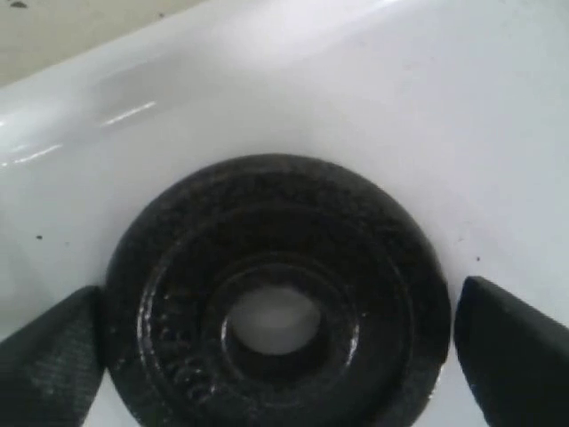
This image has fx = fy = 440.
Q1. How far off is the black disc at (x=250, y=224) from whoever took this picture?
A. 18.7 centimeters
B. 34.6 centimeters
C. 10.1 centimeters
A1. C. 10.1 centimeters

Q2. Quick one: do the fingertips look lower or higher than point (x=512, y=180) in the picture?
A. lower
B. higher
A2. A. lower

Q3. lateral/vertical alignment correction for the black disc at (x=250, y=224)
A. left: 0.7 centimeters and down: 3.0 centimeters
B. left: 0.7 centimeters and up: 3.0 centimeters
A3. B. left: 0.7 centimeters and up: 3.0 centimeters

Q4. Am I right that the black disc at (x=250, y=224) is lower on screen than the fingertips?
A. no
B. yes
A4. A. no

